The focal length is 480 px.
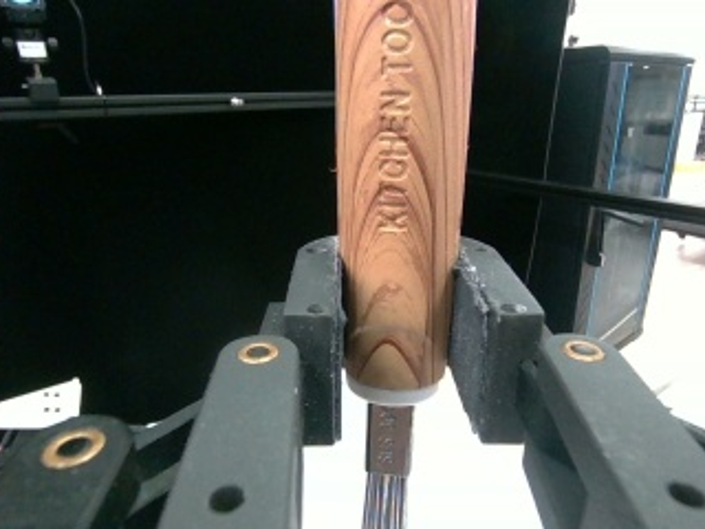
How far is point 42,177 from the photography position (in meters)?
0.94

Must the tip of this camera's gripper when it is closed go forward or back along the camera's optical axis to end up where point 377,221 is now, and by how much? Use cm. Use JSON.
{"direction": "back", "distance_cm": 2.3}

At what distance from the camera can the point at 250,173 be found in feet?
3.85

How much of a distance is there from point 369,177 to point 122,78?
107.5 centimetres

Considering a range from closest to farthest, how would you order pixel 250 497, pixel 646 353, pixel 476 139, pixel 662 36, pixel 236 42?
1. pixel 250 497
2. pixel 236 42
3. pixel 476 139
4. pixel 646 353
5. pixel 662 36

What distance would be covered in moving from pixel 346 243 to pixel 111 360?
1.16 metres

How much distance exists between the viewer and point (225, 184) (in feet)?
3.76

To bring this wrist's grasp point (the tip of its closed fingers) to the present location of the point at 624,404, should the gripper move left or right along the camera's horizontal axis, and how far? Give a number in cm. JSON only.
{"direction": "right", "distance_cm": 2.3}

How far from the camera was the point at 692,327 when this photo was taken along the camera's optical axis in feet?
7.28

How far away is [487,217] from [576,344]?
57.51 inches

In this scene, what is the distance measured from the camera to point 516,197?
141.0 centimetres

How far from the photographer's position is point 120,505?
0.06 metres

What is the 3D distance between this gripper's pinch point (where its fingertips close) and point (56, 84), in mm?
1000

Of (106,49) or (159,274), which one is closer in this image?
(106,49)

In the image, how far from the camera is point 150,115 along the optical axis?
0.99 metres

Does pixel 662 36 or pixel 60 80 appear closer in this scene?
pixel 60 80

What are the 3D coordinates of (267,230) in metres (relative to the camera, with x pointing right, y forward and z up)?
(-0.218, 1.246, 0.088)

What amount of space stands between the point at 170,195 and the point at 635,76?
4.364 ft

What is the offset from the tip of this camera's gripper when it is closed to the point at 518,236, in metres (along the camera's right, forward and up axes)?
(0.499, 1.342, 0.091)

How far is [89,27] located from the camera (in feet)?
3.03

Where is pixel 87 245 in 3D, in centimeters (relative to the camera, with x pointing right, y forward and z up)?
(-55.2, 100.8, 3.9)

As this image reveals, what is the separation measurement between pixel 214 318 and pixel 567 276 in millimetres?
1085

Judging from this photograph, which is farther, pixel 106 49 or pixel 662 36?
pixel 662 36

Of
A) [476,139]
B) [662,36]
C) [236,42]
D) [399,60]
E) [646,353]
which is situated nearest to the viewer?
[399,60]

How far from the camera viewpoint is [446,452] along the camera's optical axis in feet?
1.67

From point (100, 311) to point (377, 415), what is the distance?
3.634 feet

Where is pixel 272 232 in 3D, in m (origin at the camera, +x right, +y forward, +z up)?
(-0.208, 1.253, 0.083)
